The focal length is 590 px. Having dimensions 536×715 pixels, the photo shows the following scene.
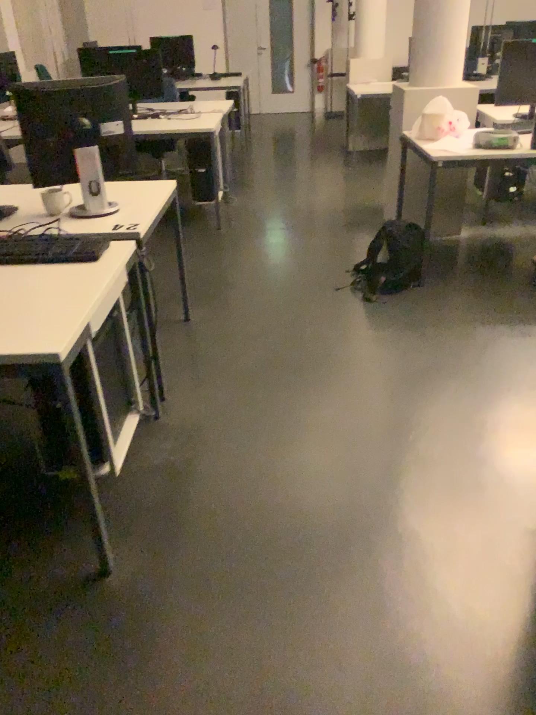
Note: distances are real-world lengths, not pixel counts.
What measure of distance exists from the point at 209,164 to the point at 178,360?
237 cm

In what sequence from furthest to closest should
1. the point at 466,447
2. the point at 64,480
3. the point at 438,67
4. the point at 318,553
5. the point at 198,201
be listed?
1. the point at 198,201
2. the point at 438,67
3. the point at 466,447
4. the point at 64,480
5. the point at 318,553

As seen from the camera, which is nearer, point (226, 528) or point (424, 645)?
point (424, 645)

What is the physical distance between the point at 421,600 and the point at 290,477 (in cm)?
61

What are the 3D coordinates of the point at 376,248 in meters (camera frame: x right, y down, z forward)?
(0.62, -0.57, 3.30)

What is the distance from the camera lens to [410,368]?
2645 millimetres

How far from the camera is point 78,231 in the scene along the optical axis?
214 cm

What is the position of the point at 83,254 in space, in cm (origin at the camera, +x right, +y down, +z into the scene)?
(-60, -32, 194)

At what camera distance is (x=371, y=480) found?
201 cm

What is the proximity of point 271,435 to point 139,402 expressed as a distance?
1.76 ft

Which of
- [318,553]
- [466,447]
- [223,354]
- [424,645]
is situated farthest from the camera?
[223,354]

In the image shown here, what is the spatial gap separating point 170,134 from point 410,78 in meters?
1.75

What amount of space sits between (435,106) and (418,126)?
15cm

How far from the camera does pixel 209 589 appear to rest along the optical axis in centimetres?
164

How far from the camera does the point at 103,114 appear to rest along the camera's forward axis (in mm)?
2260

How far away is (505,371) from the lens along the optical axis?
2578 millimetres

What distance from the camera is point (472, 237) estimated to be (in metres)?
4.03

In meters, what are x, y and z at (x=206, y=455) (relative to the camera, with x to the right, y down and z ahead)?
(-0.22, 0.39, 2.16)

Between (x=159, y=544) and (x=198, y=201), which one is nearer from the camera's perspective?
(x=159, y=544)

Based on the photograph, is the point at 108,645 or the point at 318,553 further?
the point at 318,553

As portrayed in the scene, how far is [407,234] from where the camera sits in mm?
3301

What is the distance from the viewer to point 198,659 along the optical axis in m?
1.46

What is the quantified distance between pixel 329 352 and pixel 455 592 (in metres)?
1.38
